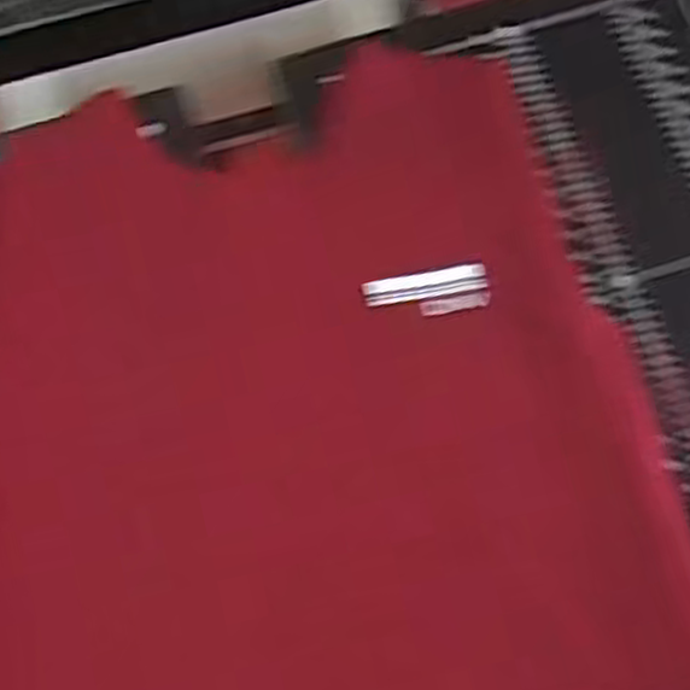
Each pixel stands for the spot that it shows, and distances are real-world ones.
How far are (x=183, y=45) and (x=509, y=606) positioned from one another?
590mm

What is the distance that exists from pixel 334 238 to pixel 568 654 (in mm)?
363

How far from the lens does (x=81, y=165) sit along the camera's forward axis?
719 mm

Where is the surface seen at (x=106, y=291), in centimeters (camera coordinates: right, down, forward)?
(-18.9, -4.0, 67.3)

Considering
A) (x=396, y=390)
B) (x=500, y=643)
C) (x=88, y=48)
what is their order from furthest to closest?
(x=88, y=48) → (x=396, y=390) → (x=500, y=643)

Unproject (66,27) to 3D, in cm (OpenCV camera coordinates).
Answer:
(-26.3, -29.2, 83.6)

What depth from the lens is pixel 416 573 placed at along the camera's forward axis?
632mm

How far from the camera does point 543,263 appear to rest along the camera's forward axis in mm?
682

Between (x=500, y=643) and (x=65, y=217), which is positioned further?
(x=65, y=217)

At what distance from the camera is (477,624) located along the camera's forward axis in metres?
0.615

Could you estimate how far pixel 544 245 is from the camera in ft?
2.258

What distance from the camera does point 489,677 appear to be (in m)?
0.602

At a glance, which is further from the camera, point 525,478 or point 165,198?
point 165,198

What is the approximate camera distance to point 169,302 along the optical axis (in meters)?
0.680

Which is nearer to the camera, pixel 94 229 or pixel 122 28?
pixel 94 229

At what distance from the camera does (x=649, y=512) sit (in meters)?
0.603

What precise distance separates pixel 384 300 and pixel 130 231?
0.213m

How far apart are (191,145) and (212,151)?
0.021 meters

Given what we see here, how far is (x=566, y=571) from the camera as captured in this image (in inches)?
23.85

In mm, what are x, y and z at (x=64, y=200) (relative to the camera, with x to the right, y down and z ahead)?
(-229, -114, 702)

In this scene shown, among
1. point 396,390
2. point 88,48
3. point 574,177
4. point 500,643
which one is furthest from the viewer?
point 88,48

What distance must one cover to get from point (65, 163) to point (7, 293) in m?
0.128

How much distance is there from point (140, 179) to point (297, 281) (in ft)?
0.521
